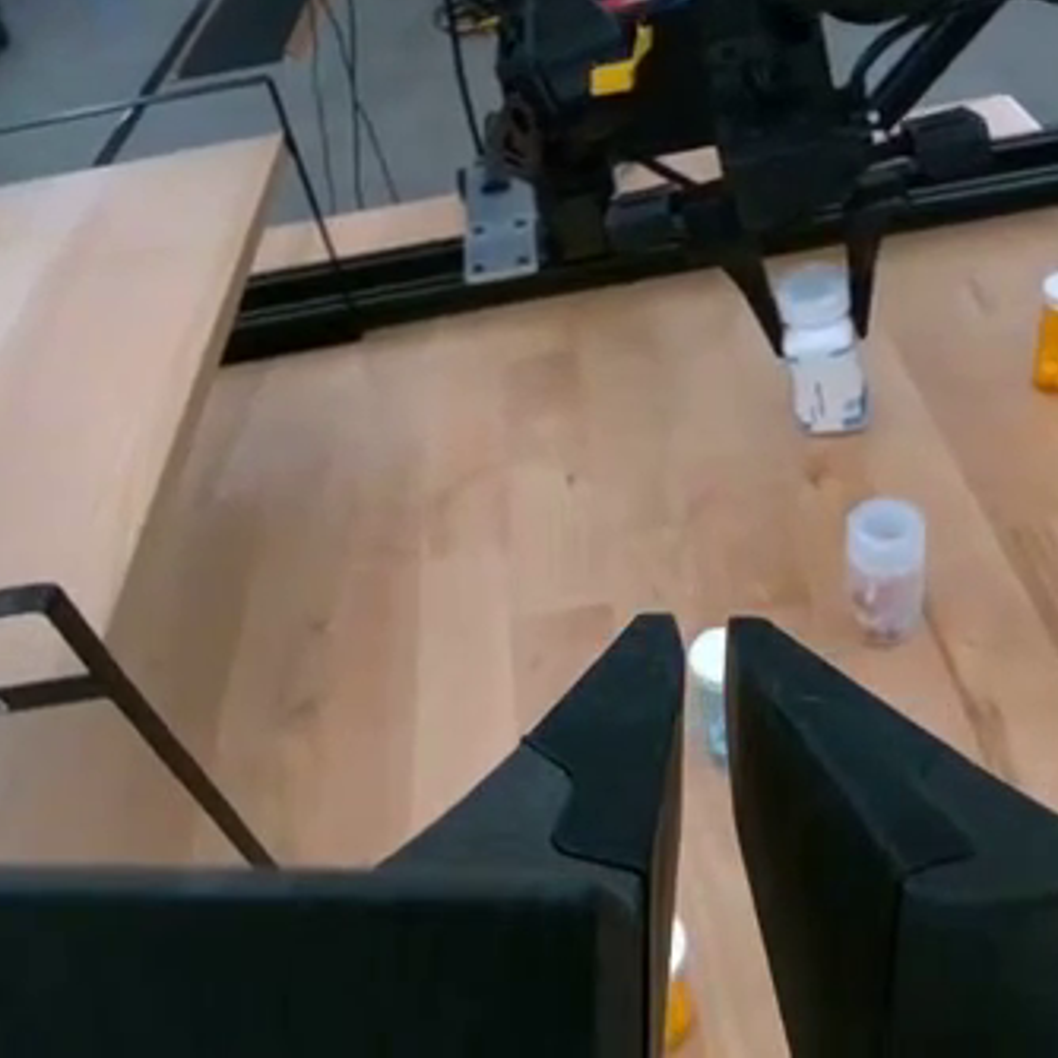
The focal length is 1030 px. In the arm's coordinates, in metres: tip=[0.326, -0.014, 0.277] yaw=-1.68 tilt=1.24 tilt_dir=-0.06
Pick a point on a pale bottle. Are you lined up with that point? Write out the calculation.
Pale bottle: pixel (828, 384)
Going straight down, the gripper lands: below the picture
Error right in the picture: about 0.073 m
Error up in the picture: about 0.377 m
Picture right, in the arm's axes = (cos(yaw), sin(yaw)) = (cos(-1.68), sin(-1.68)) = (-0.109, -0.994)
Picture up, in the arm's axes = (-sin(yaw), cos(yaw)) = (0.994, -0.109)
Move = error right * picture right + error up * picture up = 0.073 * (-0.109, -0.994) + 0.377 * (0.994, -0.109) = (0.367, -0.114) m
Target = tip + move = (0.326, -0.014) + (0.367, -0.114) = (0.693, -0.128) m
Length of the move = sqrt(0.367^2 + (-0.114)^2) = 0.384 m
Lined up (within 0.02 m)? 0.384 >= 0.02, so no
